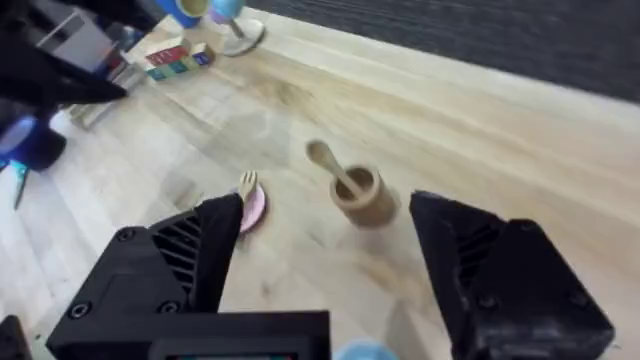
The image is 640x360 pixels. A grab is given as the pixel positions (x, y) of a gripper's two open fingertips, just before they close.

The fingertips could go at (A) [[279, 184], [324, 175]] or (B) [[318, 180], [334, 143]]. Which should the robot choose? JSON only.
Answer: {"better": "B", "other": "slips"}

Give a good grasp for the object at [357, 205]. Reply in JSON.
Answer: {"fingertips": [[323, 179], [331, 142]]}

